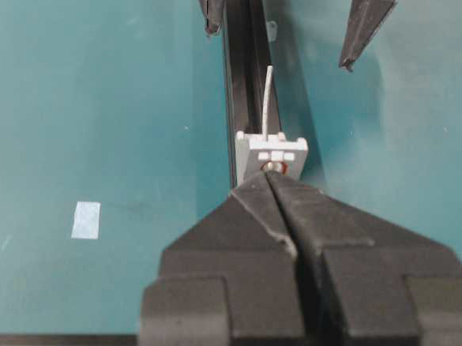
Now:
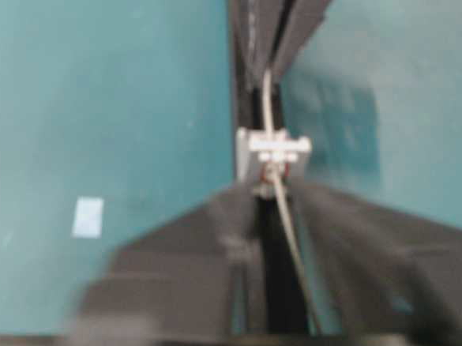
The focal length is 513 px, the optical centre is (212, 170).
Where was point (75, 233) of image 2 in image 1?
[74, 235]
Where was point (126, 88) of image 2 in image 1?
[121, 92]
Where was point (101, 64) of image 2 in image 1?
[95, 70]
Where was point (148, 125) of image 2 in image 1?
[143, 128]
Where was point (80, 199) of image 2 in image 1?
[78, 203]
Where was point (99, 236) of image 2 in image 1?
[98, 238]
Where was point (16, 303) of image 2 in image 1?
[15, 307]
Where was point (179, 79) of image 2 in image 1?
[174, 83]
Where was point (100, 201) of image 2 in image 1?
[97, 204]
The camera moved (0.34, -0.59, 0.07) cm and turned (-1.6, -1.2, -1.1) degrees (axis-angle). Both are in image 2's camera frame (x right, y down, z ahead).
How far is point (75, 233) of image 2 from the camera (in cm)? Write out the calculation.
Match in image 1: (74, 235)
Lens distortion: small
With the camera's turn undone = (74, 235) rotated by (1.6, 1.2, 1.1) degrees = (85, 218)
Parallax in y = 218 - 233 = -15 px
Pixels from centre = 218 - 170 = 48 px
Depth = (focal length * move down - pixels from centre * move ahead) / parallax = (513 * (-0.59) - 48 * 0.07) / (-15) = (-302.67 - 3.36) / (-15) = -306.03 / (-15) = 20.4 cm
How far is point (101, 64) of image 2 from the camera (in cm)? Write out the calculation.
Match in image 1: (95, 70)
Lens distortion: small
With the camera's turn undone = (95, 70) rotated by (1.6, 1.2, 1.1) degrees = (108, 53)
Parallax in y = 53 - 64 = -11 px
Pixels from centre = 53 - 170 = -117 px
Depth = (focal length * move down - pixels from centre * move ahead) / parallax = (513 * (-0.59) - (-117) * 0.07) / (-11) = (-302.67 - (-8.19)) / (-11) = -294.48 / (-11) = 26.8 cm
